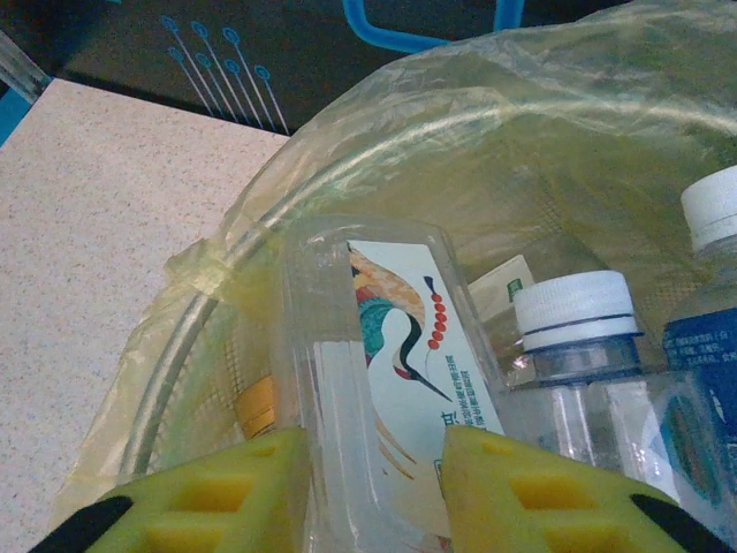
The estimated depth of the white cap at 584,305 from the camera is 11.9 cm.
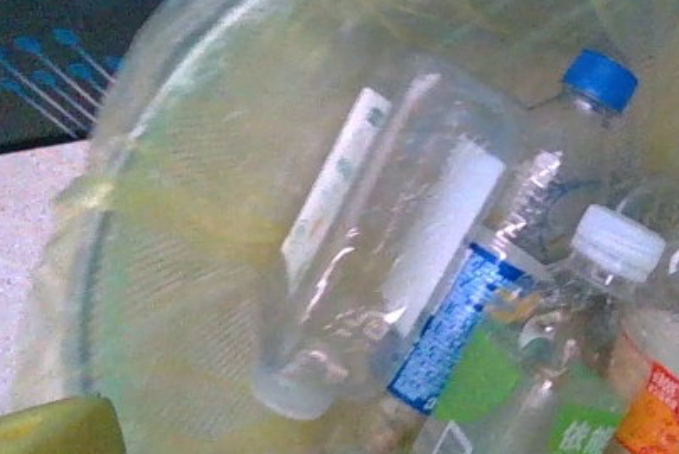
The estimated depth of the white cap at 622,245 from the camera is 24.0 cm.
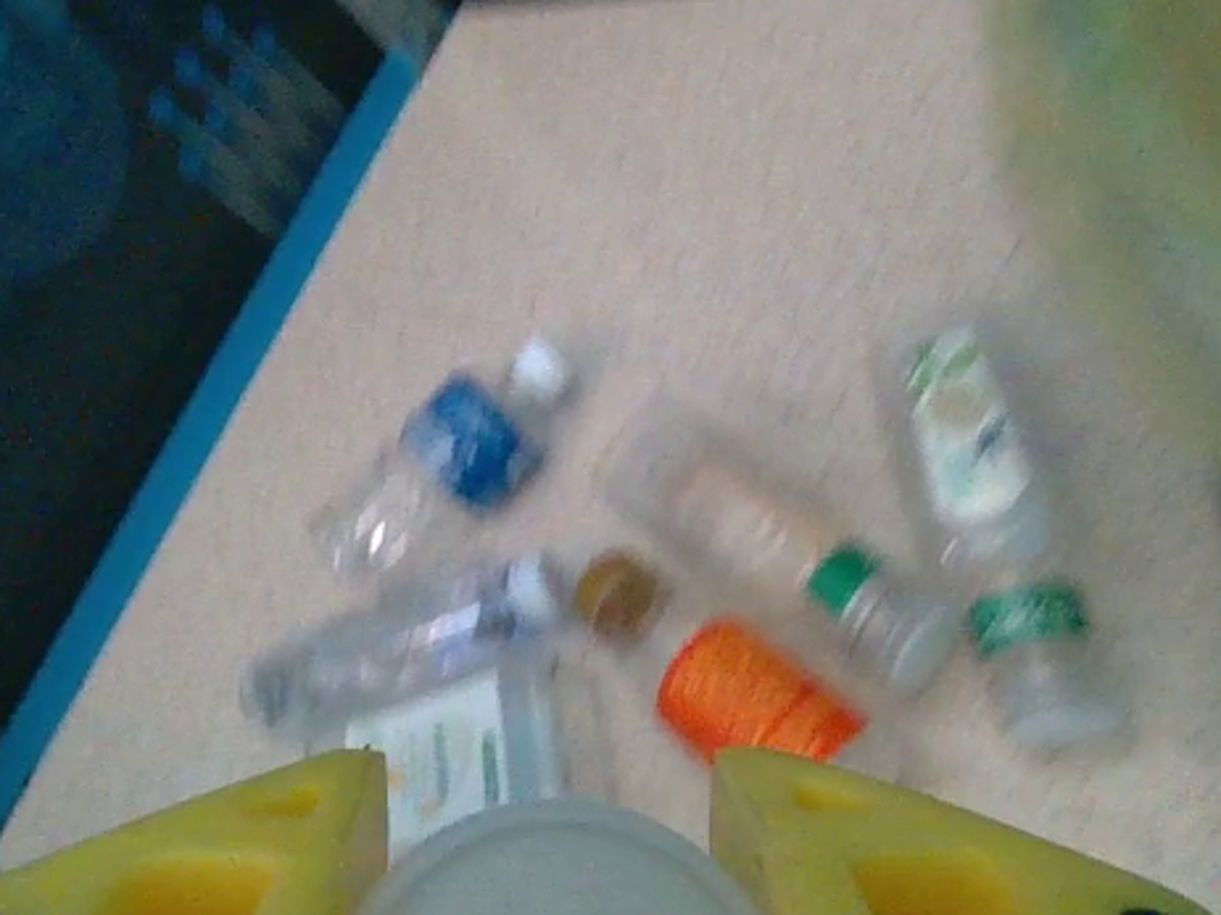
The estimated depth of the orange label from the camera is 38.5 cm.
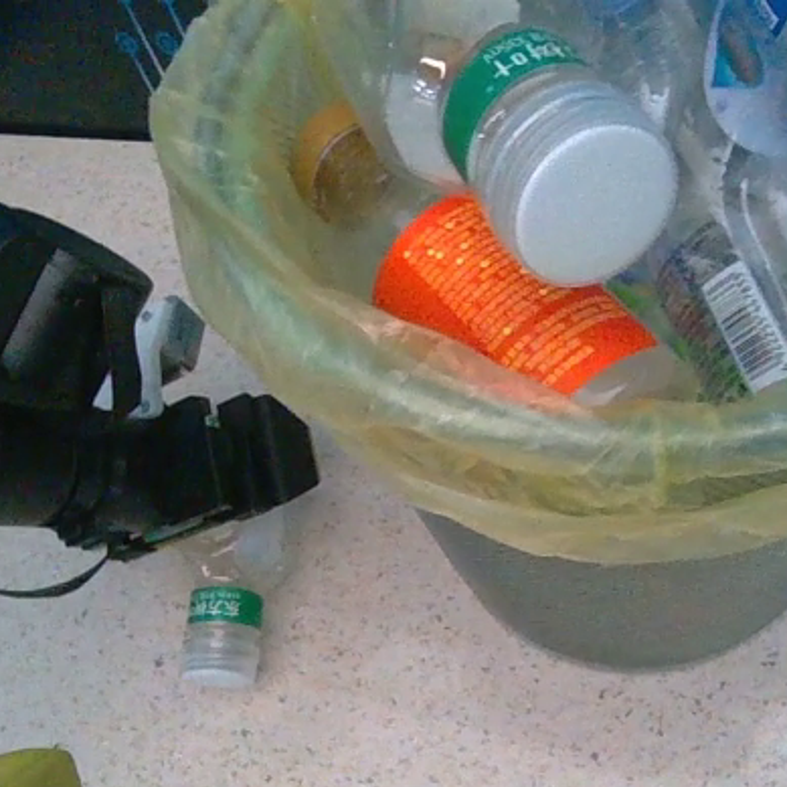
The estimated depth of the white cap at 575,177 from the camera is 16.2 cm.
